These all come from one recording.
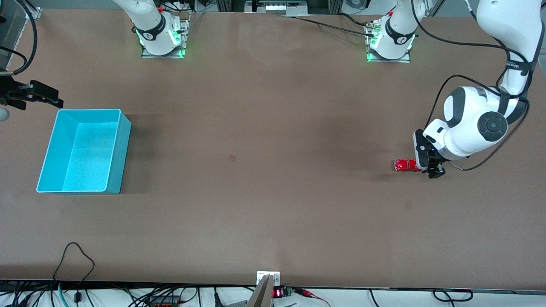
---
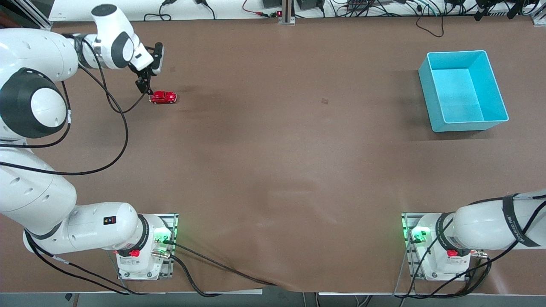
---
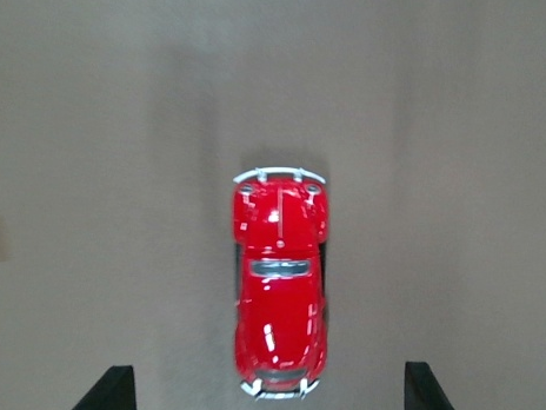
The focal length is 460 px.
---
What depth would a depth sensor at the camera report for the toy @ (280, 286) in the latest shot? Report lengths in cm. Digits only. 19.4
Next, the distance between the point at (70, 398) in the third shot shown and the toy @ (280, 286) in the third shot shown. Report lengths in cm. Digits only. 12.9
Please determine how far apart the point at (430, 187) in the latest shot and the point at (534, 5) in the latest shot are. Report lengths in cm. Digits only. 10.0
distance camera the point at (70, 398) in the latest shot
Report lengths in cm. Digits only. 23.5
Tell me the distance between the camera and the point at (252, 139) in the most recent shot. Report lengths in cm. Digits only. 21.8
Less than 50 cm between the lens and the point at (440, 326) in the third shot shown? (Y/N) Y
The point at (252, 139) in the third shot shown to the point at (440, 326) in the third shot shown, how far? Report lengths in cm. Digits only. 13.7
